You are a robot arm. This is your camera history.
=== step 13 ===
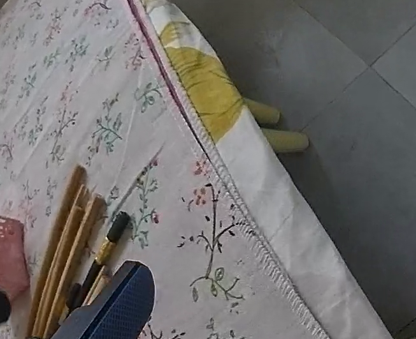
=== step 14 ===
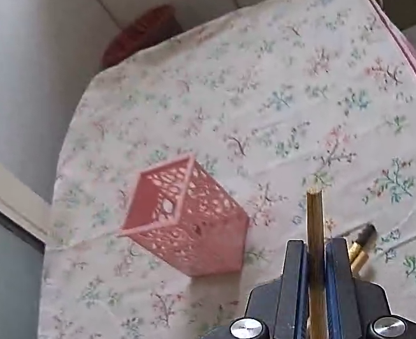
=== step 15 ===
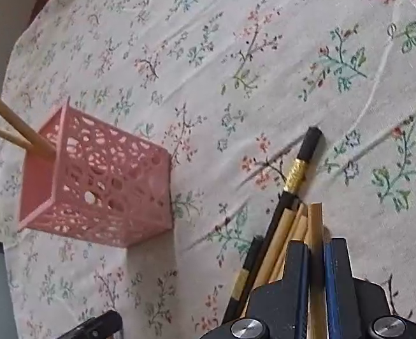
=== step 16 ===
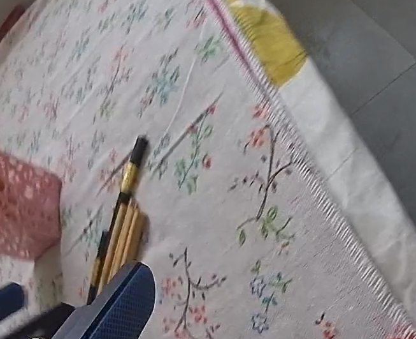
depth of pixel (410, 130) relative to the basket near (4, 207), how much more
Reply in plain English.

Seen from the camera, pixel (410, 130) lies further off than the basket near (4, 207) by about 6.0 inches.

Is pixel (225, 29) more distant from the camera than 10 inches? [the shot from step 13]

yep

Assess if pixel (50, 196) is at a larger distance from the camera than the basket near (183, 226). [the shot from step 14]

yep

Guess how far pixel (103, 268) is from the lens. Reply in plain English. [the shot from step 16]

In camera coordinates, pixel (103, 268) has a depth of 10.3 inches.

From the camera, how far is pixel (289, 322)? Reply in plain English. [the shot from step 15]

The camera's distance to pixel (289, 322) comes out to 3.1 inches.

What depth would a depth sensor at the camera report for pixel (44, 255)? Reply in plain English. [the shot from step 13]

The estimated depth of pixel (44, 255) from the camera is 12.2 inches.

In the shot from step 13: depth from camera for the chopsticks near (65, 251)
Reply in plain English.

From where the picture was taken, the chopsticks near (65, 251) are about 11.1 inches away.

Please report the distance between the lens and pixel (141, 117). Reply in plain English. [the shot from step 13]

From the lens, pixel (141, 117) is about 10.1 inches away.

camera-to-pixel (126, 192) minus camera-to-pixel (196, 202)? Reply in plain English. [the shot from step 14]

Subtracting the depth of pixel (196, 202) from that of pixel (126, 192) gives 9.1 inches.

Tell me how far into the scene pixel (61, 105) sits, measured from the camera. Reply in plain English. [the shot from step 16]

From where the picture was taken, pixel (61, 105) is about 16.5 inches away.

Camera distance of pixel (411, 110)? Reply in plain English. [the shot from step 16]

Pixel (411, 110) has a depth from the camera of 18.0 inches.

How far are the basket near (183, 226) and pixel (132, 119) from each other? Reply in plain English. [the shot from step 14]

A straight line from the basket near (183, 226) to pixel (132, 119) would be 16.3 inches long.

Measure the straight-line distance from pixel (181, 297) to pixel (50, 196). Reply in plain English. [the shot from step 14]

The distance separating pixel (181, 297) and pixel (50, 196) is roughly 20.7 inches.

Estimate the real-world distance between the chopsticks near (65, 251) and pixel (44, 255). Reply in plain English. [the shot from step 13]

The distance from the chopsticks near (65, 251) to pixel (44, 255) is 1.7 inches.

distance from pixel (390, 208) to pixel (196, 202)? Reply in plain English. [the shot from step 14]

Going straight from pixel (390, 208) to pixel (196, 202) covers 6.5 inches.

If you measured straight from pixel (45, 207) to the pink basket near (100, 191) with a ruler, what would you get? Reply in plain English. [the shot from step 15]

The 3D distance between pixel (45, 207) and the pink basket near (100, 191) comes to 1.6 inches.

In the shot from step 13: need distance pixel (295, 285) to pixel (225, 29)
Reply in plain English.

The Euclidean distance from pixel (295, 285) to pixel (225, 29) measures 23.7 inches.

